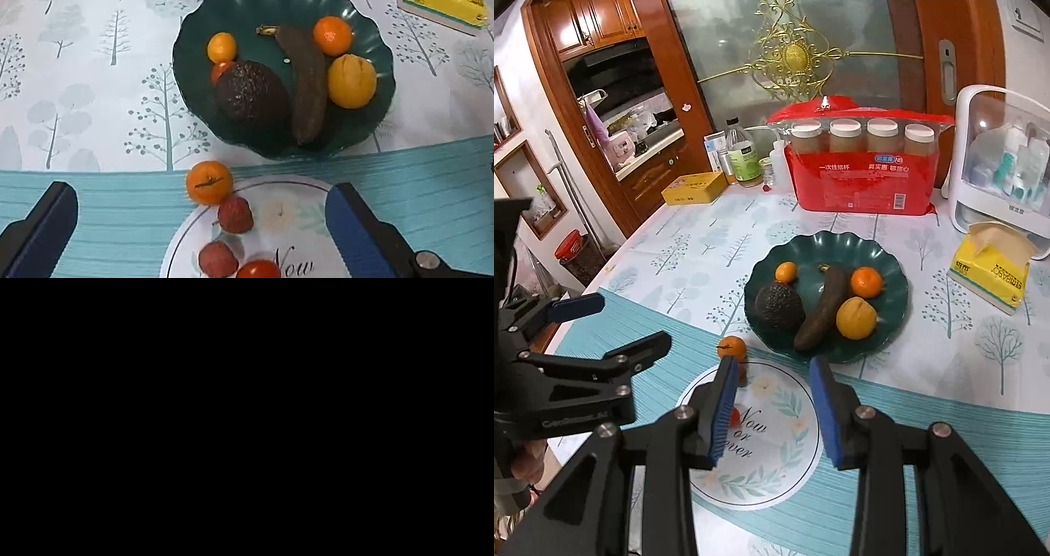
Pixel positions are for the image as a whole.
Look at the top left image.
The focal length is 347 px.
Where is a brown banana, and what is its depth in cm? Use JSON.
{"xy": [306, 84], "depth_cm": 31.4}
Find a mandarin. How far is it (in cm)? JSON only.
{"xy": [209, 182], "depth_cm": 27.4}
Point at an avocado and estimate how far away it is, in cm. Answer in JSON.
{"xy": [252, 97], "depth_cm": 29.6}
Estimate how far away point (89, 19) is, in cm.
44.4
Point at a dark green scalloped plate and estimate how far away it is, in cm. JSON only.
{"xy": [193, 44], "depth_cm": 37.8}
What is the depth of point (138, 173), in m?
0.320
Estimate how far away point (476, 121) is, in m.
0.312
